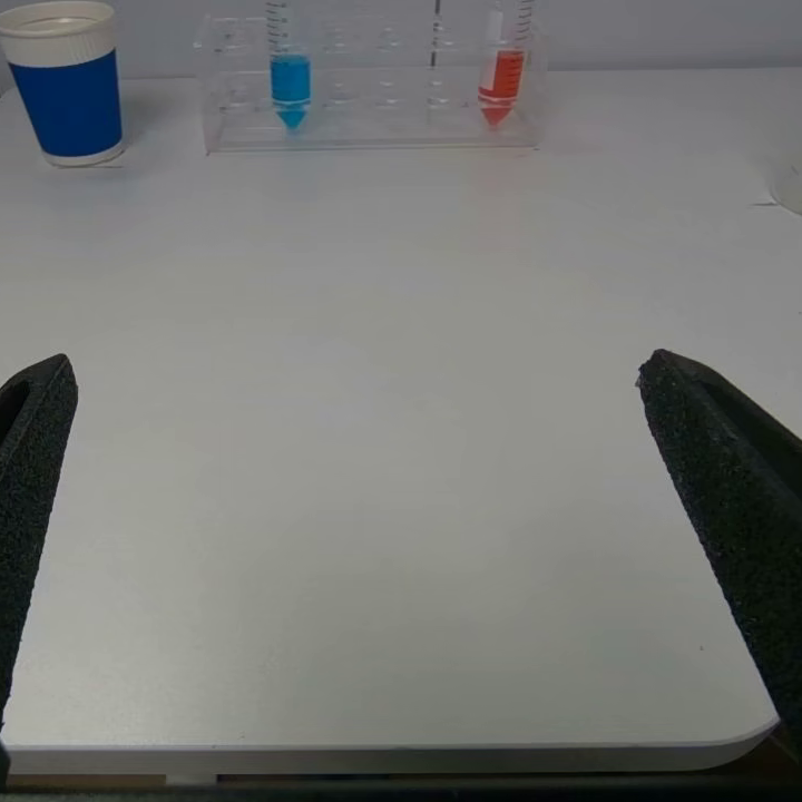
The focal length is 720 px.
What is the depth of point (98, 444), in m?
0.298
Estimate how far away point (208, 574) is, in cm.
24.9
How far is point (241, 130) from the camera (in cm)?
52.9
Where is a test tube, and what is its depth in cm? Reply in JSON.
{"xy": [290, 68], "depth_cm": 50.2}
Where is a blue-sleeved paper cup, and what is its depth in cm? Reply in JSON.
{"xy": [57, 35], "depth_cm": 43.8}
